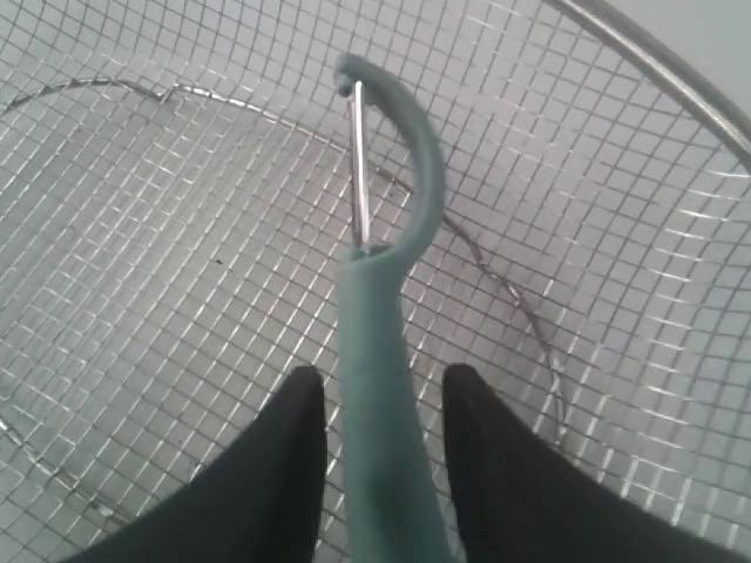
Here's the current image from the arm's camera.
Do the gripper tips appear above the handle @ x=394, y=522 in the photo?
yes
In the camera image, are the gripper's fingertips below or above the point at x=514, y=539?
above
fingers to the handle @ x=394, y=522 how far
3.3 cm
